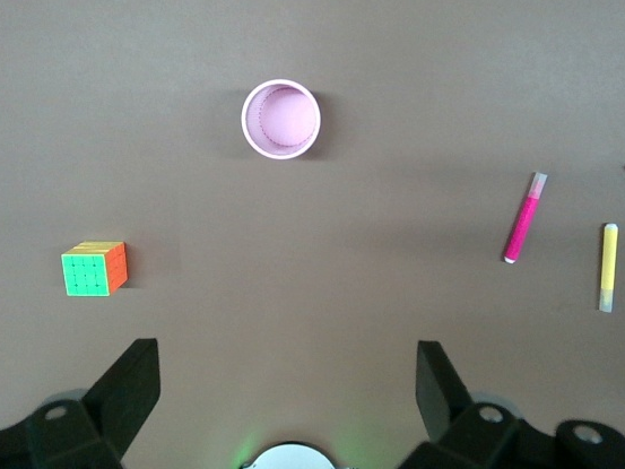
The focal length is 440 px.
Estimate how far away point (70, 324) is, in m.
0.670
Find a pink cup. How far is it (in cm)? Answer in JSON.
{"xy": [280, 113], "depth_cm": 58.9}
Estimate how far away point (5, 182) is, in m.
0.624
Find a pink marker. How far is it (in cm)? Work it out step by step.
Pixel: (527, 214)
Endpoints: (509, 263), (541, 173)
Apparent span = sqrt((541 - 509)^2 + (263 - 173)^2) = 96 px
Actual span: about 13.3 cm
Depth = focal length * actual span / apparent span = 440 * 13.3 / 96 = 61.0 cm
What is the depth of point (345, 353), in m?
0.667
